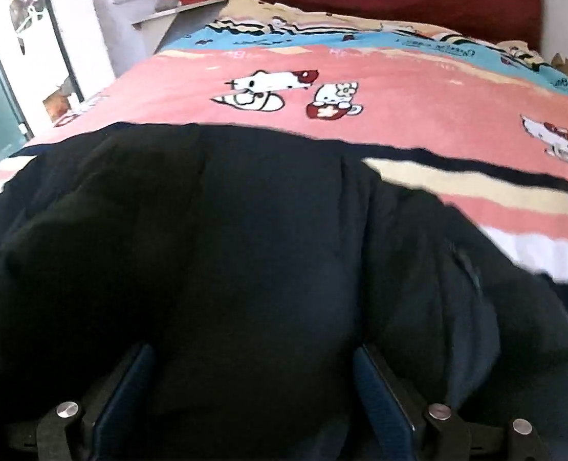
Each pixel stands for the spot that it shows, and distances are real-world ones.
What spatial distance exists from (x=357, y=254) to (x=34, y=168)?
237 mm

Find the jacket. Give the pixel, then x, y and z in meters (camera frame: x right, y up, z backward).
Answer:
(246,247), at (-0.015, -0.007, -0.127)

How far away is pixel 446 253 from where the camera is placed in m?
0.13

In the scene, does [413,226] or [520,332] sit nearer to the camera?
[520,332]

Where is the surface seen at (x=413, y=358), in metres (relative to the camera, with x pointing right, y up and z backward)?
(0.049, -0.046, -0.103)

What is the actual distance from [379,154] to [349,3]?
114.6cm

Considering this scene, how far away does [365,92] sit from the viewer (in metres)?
0.48

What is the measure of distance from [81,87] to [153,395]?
1.48 meters

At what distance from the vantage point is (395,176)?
318mm

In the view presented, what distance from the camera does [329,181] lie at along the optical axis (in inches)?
6.11

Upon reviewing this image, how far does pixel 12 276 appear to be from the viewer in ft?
0.25

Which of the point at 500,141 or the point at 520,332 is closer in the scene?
the point at 520,332

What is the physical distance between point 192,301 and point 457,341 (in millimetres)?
104

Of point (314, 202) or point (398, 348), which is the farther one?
point (314, 202)

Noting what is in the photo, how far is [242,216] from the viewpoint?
136mm

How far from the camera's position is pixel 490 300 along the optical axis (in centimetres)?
11.6

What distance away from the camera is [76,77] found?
1.05 meters

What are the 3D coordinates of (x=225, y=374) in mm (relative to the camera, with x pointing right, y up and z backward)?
(-19, -48, -95)
